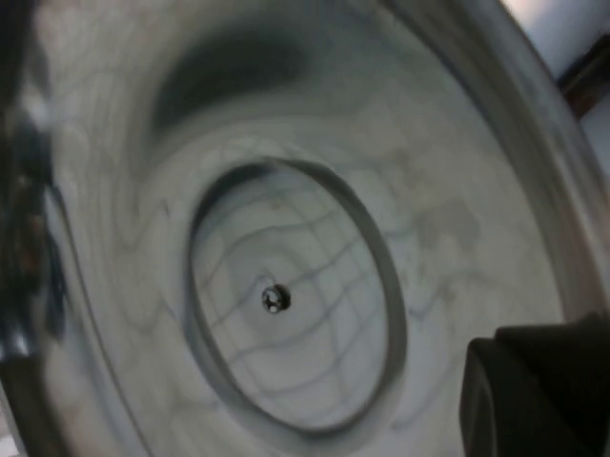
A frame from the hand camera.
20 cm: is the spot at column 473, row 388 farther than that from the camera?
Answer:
Nope.
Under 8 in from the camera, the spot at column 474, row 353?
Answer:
Yep.
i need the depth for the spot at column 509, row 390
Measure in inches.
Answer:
Roughly 3.5 in.
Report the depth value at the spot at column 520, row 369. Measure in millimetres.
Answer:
About 95 mm from the camera.
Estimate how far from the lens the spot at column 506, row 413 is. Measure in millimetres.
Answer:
Estimated at 82 mm.
